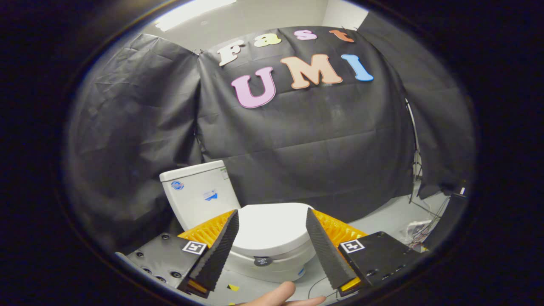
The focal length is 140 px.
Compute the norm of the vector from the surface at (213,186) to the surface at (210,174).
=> 6.7 cm
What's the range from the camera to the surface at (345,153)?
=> 71.8 cm
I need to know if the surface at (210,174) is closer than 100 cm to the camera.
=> yes
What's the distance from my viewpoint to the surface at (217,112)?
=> 86.8 cm
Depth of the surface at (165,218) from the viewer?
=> 49.4 cm
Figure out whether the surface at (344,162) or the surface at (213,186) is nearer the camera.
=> the surface at (213,186)
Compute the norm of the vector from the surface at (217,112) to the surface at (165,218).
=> 84.3 cm
